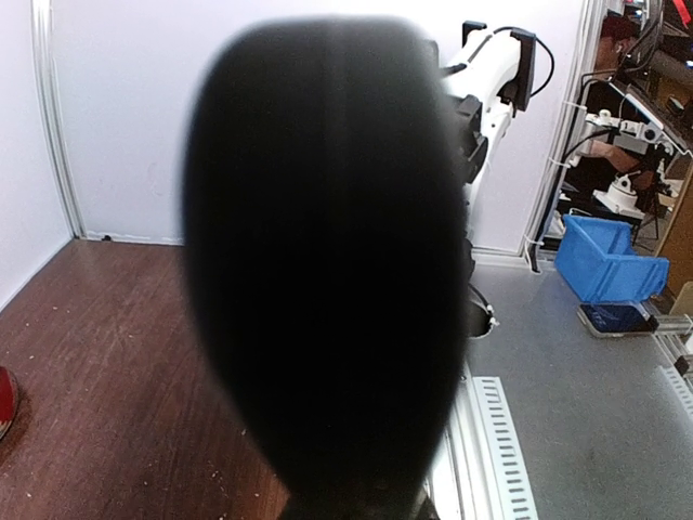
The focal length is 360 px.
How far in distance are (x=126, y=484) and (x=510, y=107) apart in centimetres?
62.6

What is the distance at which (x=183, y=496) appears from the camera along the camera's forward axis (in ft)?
0.937

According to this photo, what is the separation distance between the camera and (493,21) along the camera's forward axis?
468 millimetres

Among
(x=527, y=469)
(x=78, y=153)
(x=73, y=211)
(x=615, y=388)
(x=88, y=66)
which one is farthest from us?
(x=73, y=211)

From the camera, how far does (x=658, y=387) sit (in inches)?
16.73

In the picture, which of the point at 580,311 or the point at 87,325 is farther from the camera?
the point at 580,311

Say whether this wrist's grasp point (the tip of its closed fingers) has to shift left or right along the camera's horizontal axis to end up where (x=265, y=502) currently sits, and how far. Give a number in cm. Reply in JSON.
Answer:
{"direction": "left", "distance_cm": 8.8}

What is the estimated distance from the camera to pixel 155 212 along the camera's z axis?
0.685 metres

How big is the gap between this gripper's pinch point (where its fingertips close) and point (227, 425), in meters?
0.329

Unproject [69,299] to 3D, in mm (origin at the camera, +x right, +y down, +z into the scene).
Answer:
(-490, 48, 492)

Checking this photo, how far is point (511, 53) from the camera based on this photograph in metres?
0.340

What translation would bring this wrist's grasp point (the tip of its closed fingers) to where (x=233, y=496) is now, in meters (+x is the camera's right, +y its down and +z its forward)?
(-0.121, 0.167, 0.204)

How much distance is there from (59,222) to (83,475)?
61.5cm

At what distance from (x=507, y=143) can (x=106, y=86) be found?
77.0 cm

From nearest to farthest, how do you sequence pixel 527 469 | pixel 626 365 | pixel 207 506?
1. pixel 207 506
2. pixel 527 469
3. pixel 626 365

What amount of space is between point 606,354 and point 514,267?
259 mm

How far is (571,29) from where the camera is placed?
17.95 inches

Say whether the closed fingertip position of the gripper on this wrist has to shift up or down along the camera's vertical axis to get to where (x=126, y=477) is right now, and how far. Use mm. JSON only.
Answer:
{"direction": "down", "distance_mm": 161}

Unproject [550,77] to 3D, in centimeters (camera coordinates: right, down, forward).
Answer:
(33.7, -33.6, 51.1)

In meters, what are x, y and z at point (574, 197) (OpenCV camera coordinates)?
(0.730, -0.247, 1.057)

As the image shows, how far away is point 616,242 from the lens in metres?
0.677

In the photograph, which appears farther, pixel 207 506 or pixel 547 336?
pixel 547 336

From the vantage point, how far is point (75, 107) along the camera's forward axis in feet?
1.798

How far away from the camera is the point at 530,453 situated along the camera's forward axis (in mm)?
352

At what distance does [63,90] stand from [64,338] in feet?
1.695

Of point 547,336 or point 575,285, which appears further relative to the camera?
point 575,285

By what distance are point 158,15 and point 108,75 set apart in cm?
15.6
